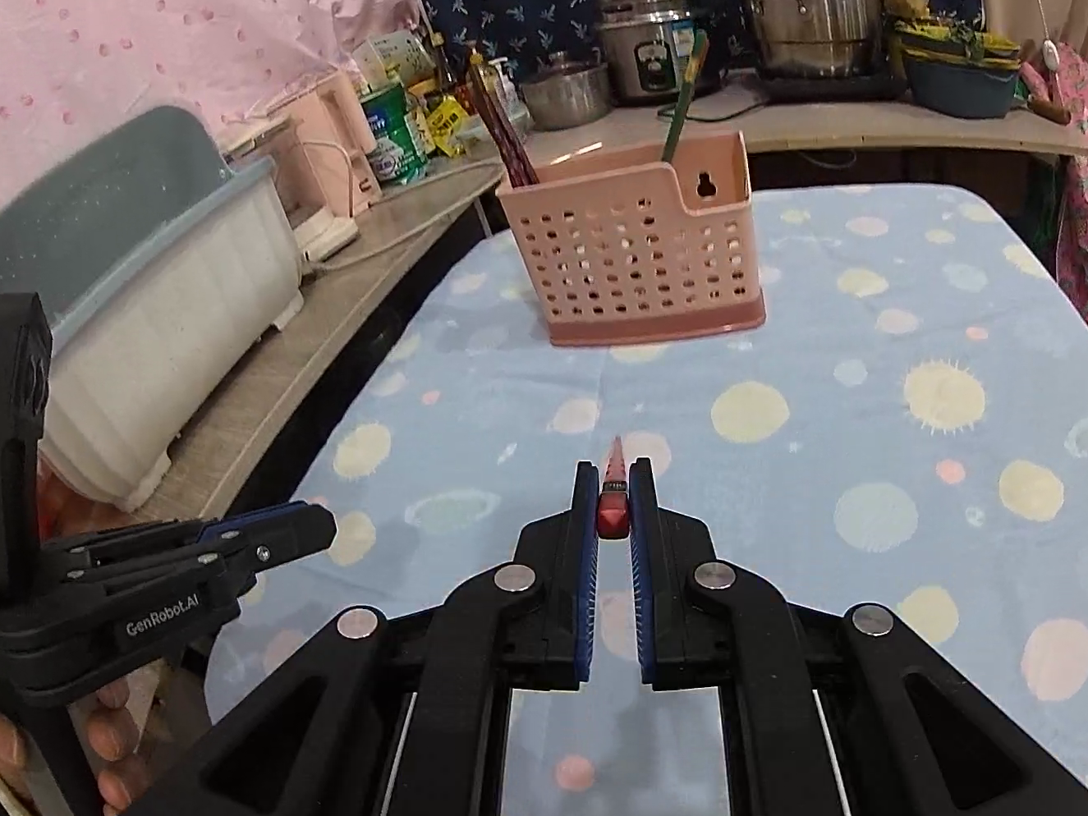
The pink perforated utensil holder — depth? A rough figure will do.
approx. 368mm
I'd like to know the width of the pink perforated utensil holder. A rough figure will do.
approx. 179mm
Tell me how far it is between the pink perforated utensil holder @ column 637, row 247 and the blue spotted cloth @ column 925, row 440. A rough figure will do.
approx. 240mm
